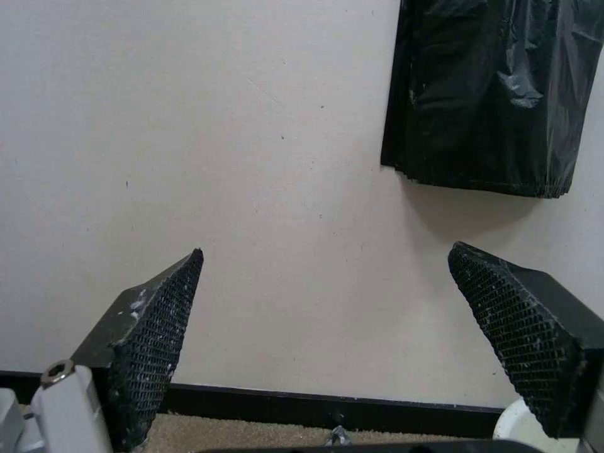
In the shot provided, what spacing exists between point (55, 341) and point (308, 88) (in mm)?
596

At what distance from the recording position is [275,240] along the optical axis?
0.538m

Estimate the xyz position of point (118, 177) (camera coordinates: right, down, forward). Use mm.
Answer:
(-310, -67, 515)

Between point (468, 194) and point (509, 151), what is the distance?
12.0 cm

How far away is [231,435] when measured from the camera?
23.36 inches

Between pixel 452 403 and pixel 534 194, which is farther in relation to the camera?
pixel 452 403

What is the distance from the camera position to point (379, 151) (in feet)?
1.647

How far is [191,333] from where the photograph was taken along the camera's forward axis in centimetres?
57.9

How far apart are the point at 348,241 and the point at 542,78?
311 mm

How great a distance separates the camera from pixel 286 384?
0.606 metres

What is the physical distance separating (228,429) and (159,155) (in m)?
0.405

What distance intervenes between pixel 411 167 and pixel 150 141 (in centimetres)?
42.0

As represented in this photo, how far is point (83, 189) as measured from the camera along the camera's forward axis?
0.521 metres

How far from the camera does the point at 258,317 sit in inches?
22.53

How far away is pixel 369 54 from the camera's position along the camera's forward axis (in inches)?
18.45

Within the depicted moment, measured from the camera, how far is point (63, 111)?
49.2cm

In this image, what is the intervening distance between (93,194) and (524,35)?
0.662 meters

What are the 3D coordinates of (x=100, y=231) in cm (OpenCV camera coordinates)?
(-35.5, 0.2, 53.7)

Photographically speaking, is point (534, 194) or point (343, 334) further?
point (343, 334)

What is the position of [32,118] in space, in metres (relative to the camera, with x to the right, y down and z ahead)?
(-0.439, -0.136, 0.495)
